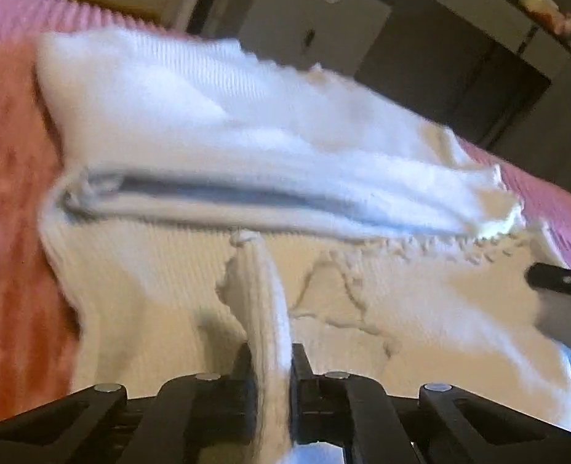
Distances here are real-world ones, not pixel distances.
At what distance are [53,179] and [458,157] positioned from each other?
0.380 metres

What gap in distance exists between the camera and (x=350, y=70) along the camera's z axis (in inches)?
53.50

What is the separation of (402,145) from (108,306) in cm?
32.5

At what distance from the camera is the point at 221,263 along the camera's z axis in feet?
0.702

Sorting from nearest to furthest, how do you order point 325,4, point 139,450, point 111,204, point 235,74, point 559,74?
1. point 139,450
2. point 111,204
3. point 235,74
4. point 325,4
5. point 559,74

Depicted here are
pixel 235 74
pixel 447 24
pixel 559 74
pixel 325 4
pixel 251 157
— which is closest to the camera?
pixel 251 157

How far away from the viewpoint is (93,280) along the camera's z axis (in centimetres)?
17.4

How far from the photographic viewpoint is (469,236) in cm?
32.4

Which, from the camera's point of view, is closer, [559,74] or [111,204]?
[111,204]

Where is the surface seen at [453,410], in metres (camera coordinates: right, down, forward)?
(0.034, 0.036, 0.084)

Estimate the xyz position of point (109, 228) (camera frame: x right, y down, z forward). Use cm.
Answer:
(-7.8, -0.2, 19.5)

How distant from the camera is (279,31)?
123.5 centimetres

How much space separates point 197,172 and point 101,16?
0.876 ft

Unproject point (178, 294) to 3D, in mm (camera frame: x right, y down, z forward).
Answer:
(-45, 26, 190)

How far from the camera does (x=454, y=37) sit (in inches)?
67.24

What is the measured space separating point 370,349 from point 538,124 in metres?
1.656

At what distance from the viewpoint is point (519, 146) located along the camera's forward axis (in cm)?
158.3

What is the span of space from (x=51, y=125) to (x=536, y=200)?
0.554 metres

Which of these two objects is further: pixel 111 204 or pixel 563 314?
pixel 563 314

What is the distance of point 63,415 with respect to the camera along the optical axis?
8.0 cm

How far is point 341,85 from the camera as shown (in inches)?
17.83

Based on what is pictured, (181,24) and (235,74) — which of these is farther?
(181,24)

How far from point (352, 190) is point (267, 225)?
6.0 cm
